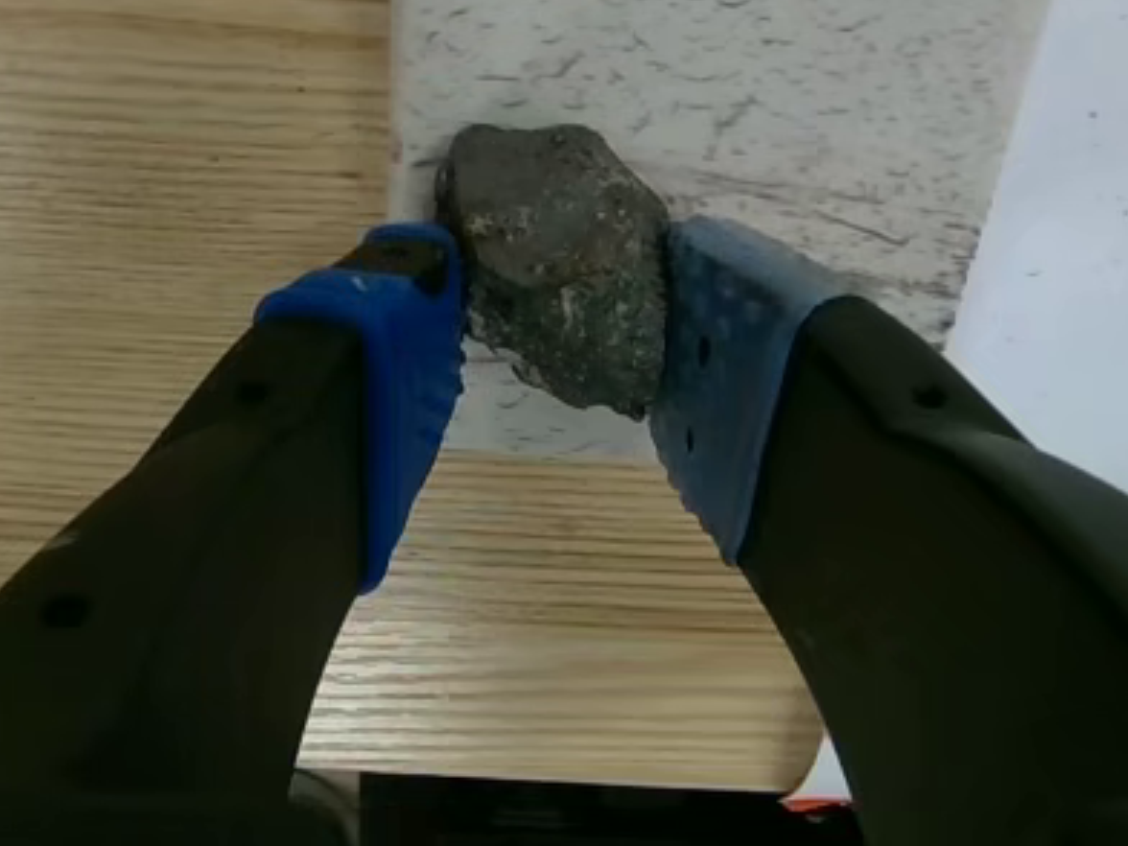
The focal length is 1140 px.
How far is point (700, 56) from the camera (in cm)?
10.4
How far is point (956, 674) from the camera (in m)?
0.089
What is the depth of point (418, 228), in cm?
12.7
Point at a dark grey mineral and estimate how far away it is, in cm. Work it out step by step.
Location: (559, 231)
Edges: (470, 271), (663, 271)
Apparent size = 663 - 470 = 193 px
True size ~ 2.1 cm
Depth = focal length * true size / apparent size = 1140 * 2.1 / 193 = 12.4 cm
